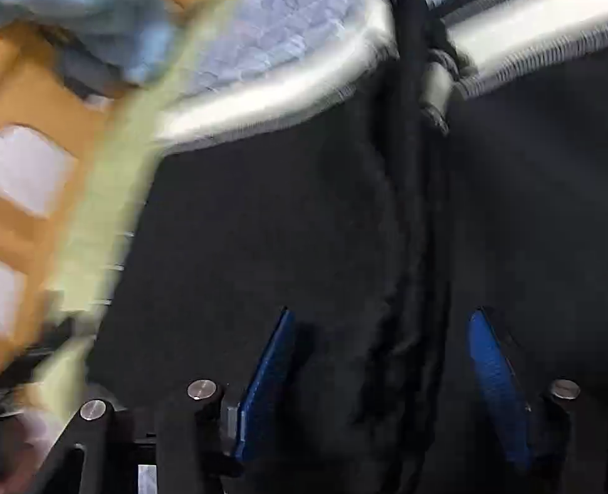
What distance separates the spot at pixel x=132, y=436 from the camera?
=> 6.9 centimetres
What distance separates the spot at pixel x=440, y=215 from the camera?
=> 12.7 centimetres
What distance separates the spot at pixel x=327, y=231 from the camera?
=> 15.6 centimetres
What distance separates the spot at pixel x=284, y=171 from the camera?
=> 18.7 centimetres
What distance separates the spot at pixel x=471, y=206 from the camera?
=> 12.4 centimetres
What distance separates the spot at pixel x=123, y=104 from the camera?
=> 73.8 centimetres
